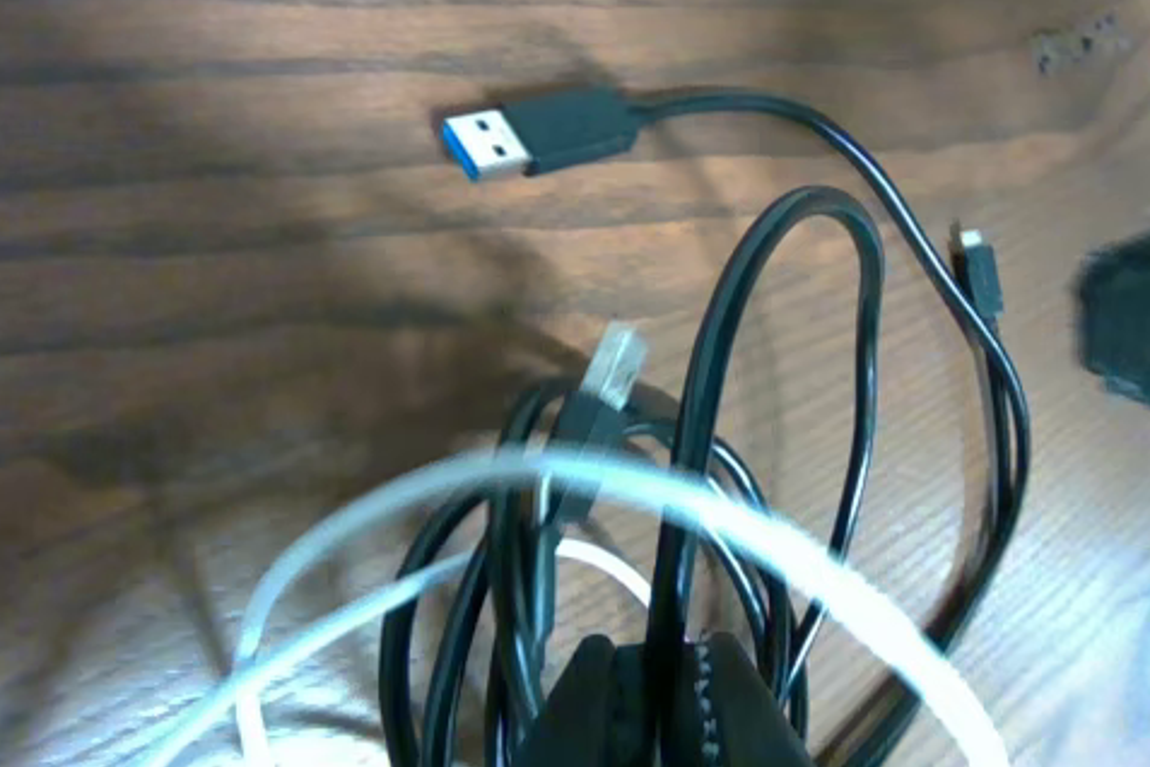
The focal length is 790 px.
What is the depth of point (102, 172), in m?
0.116
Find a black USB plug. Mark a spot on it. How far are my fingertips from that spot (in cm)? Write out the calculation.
Where the fingertips would meet: at (653, 677), depth ≈ 9.5 cm
Black USB plug: at (546, 133), depth ≈ 15.9 cm
Forward = object depth - fingertip depth = 15.9 - 9.5 = 6.4 cm
Right of the fingertips ≈ -2.3 cm
Down from the fingertips ≈ -8.8 cm
Distance = √(forward² + right² + down²) = √(6.4² + (-2.3)² + (-8.8)²) = 11.1 cm
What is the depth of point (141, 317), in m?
0.118
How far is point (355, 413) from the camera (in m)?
0.137
